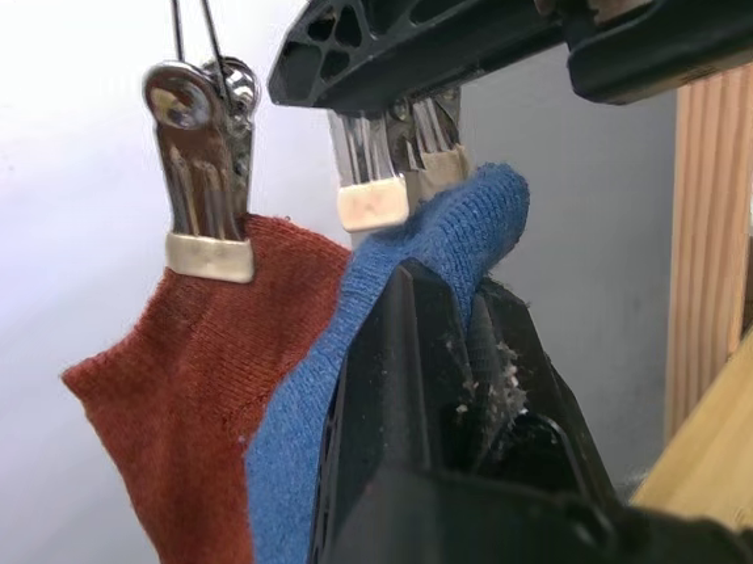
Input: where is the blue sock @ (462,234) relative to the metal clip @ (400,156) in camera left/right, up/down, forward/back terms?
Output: right: 1 centimeter, down: 2 centimeters, back: 3 centimeters
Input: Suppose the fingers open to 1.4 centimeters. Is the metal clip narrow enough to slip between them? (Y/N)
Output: N
